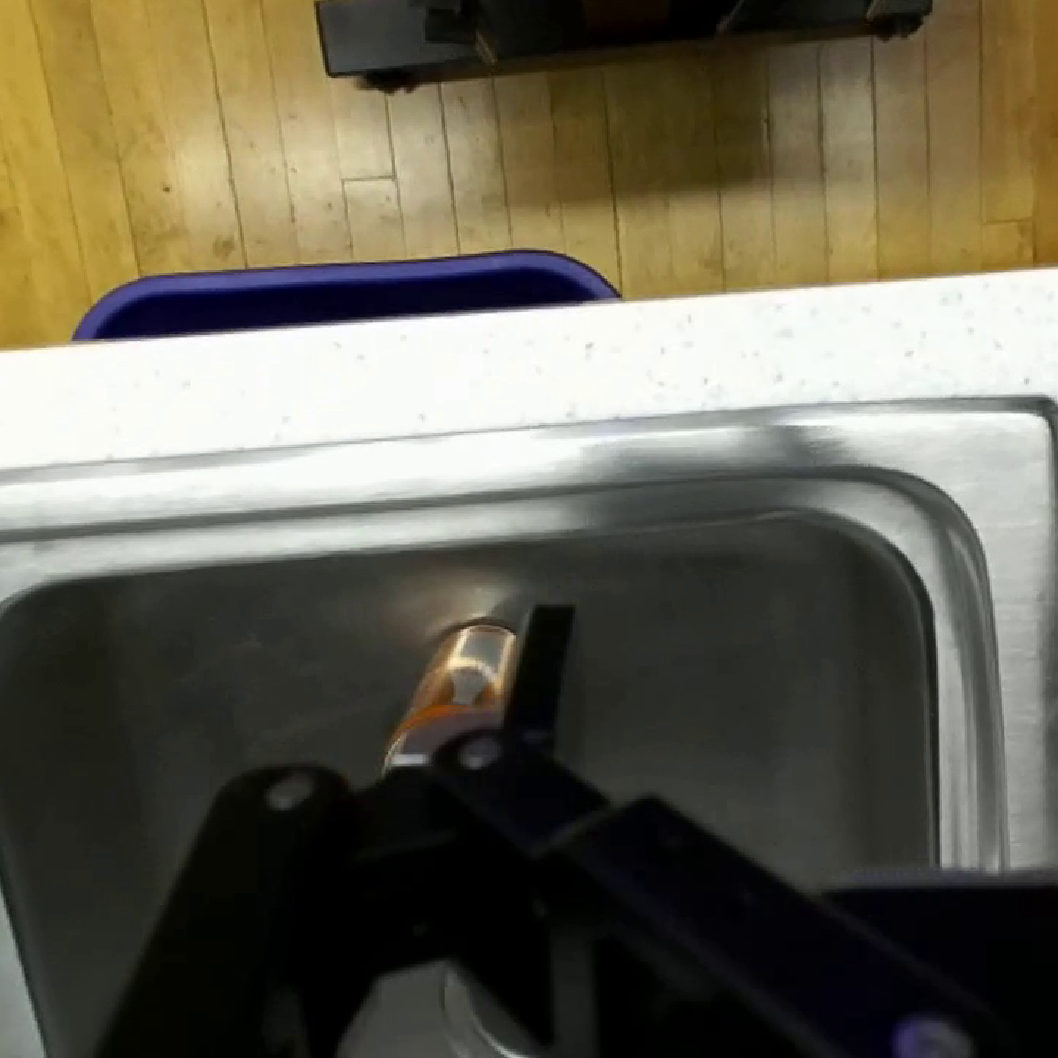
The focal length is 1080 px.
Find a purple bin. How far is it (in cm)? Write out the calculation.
Position in the image: (348, 290)
Opposite edges: (86, 312), (595, 271)
Size in the image = sqrt((595 - 86)^2 + (312 - 271)^2) = 511 px
Real size: about 33.0 cm
Depth = focal length * real size / size in the image = 1080 * 33.0 / 511 = 69.7 cm
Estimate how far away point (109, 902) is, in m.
0.45
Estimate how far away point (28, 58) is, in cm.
115.0
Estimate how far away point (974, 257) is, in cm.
126.6
